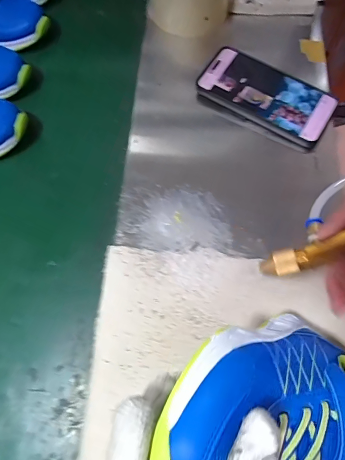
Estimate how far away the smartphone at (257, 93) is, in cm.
41.7
